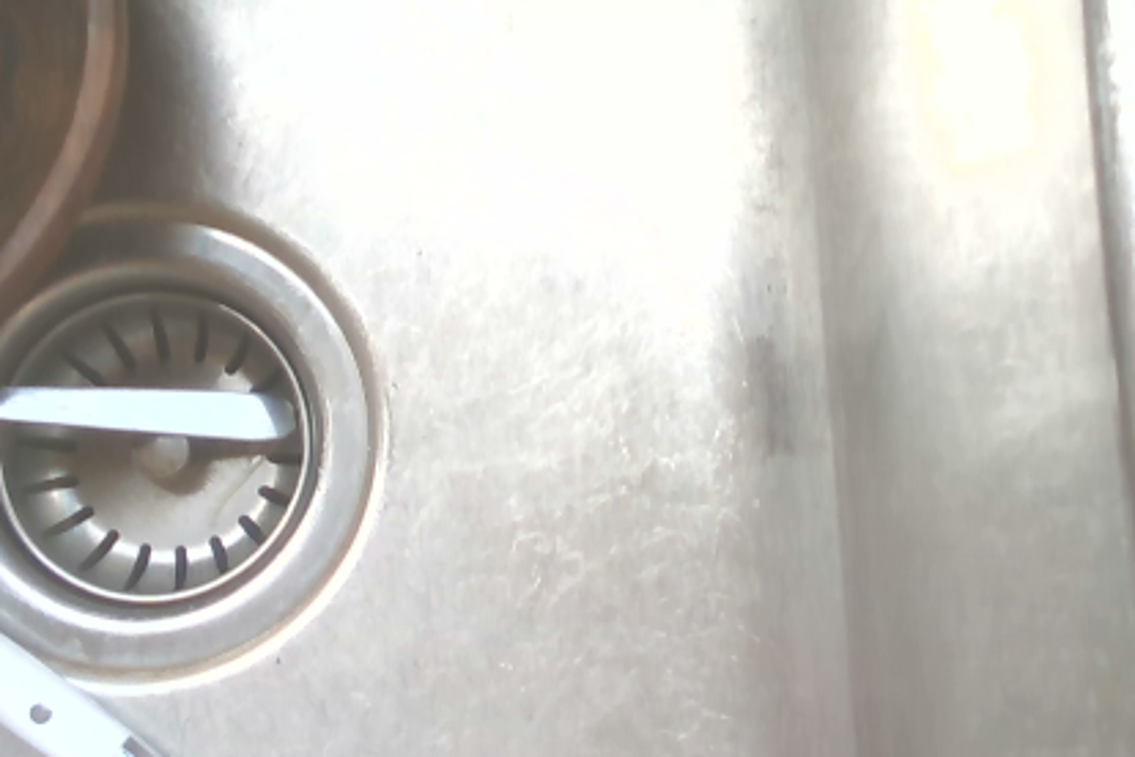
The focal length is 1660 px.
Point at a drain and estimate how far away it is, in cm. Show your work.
Location: (124, 517)
Endpoints: (153, 294), (153, 602)
Span in pixels = 602 − 294 = 308 px
True span ≈ 7.8 cm
Distance = focal length × true span ÷ span in pixels = 1660 × 7.8 ÷ 308 = 42.0 cm
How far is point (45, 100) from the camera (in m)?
0.41
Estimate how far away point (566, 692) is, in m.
0.42
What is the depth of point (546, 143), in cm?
42.5
